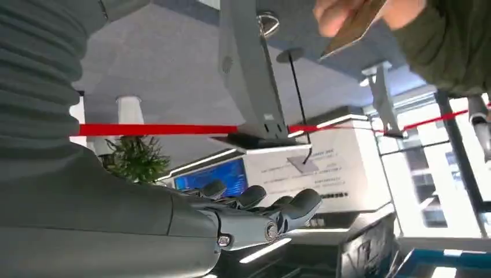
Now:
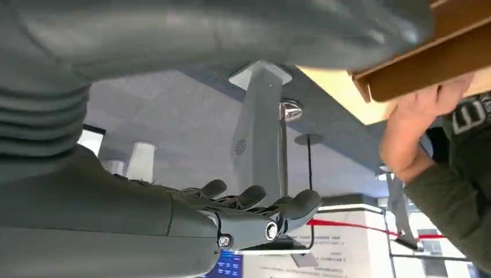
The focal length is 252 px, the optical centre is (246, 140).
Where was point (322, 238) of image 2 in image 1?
[318, 154]
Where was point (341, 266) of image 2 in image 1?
[338, 174]
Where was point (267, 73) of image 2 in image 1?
out of view
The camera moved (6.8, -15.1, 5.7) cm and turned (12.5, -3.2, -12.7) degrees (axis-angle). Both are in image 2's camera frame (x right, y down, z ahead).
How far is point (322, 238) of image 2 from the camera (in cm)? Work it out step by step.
In image 1: (318, 154)
Lens distortion: small
Without the rotation = (318, 154) rotated by (-12.5, 3.2, 12.7) degrees = (326, 230)
Shift in y = 230 - 238 = -8 px, too small to triangulate
Depth by eye ≈ 494.0 cm
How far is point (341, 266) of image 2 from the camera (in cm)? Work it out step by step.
In image 1: (338, 174)
Lens distortion: small
Without the rotation = (338, 174) rotated by (-12.5, 3.2, 12.7) degrees = (344, 257)
Shift in y = 257 - 266 = -9 px, too small to triangulate
Depth by eye ≈ 454.5 cm
